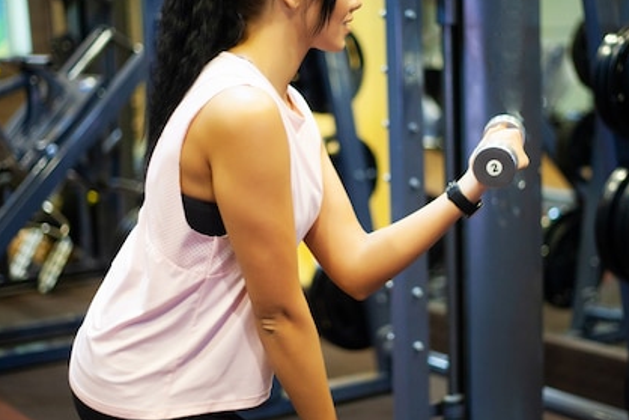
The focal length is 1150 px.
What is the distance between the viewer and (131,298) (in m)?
1.32

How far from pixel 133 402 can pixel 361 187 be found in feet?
7.33

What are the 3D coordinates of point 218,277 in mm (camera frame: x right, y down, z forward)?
(-108, 77, 1303)

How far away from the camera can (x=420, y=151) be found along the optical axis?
2203mm

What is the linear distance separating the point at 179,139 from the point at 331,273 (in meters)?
0.31

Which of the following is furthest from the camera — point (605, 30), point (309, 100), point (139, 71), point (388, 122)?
point (139, 71)

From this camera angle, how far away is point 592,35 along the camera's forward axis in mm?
2598

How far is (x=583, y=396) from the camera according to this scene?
11.4 ft

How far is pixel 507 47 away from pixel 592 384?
1.53 metres

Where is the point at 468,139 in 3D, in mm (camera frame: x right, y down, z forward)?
(313, -143, 2313)

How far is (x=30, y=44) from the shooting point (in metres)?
6.33

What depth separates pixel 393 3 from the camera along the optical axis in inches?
84.3

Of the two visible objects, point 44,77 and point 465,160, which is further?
point 44,77

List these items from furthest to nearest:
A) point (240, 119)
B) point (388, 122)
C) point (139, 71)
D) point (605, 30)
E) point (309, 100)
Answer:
point (139, 71)
point (309, 100)
point (605, 30)
point (388, 122)
point (240, 119)

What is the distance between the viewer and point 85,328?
1.38m

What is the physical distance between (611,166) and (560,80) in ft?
17.8

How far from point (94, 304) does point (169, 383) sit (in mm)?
148

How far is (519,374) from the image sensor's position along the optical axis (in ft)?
7.84

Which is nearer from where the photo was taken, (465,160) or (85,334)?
(85,334)

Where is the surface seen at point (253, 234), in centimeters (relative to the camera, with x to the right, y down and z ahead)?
(-7, 3, 124)

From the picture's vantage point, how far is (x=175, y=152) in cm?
128

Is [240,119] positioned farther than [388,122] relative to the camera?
No

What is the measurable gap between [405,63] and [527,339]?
66cm
